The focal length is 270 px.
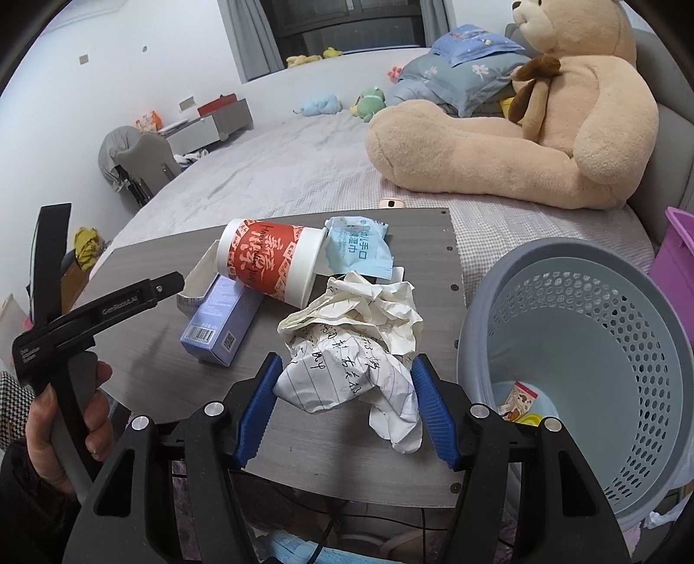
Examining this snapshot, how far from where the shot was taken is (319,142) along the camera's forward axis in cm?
92.7

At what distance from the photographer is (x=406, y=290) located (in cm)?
13.3

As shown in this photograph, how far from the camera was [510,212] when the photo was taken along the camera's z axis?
17.75 inches

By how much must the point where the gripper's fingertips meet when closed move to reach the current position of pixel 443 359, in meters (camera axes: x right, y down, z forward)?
(0.069, 0.013, 0.053)

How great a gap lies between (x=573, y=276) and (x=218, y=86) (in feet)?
7.220

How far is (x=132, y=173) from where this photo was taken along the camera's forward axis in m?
1.212

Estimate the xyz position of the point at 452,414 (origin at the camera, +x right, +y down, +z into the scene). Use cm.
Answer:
(3.3, 3.9, 7.3)

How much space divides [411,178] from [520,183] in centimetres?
22.4

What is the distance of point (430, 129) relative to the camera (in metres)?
0.437

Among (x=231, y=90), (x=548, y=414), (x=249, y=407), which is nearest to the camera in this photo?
(x=249, y=407)

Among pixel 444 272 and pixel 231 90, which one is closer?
pixel 444 272

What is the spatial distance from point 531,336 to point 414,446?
0.827 ft

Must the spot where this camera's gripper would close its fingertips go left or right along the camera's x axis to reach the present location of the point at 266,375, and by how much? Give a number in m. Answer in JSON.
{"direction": "left", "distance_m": 0.032}

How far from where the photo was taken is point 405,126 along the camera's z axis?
1.423 ft

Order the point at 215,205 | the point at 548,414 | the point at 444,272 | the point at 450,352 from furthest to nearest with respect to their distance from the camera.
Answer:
the point at 215,205
the point at 548,414
the point at 444,272
the point at 450,352

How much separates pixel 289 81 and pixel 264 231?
1.791 metres

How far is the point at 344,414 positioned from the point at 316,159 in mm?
819

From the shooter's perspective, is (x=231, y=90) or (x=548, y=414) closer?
(x=548, y=414)

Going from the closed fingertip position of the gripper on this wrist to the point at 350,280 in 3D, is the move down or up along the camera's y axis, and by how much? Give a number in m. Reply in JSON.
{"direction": "up", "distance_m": 0.042}

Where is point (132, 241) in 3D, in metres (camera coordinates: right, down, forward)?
(-0.789, -0.184, 0.731)

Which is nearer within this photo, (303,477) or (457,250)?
(303,477)

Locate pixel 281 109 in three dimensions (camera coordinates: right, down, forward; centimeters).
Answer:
(-45.9, -125.4, 149.2)

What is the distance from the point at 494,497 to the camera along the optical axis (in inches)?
1.56

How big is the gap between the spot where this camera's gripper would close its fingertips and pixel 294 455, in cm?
8.7

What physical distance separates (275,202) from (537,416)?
0.708 m

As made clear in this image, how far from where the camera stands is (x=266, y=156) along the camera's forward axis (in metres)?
0.951

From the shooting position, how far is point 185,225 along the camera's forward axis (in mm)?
667
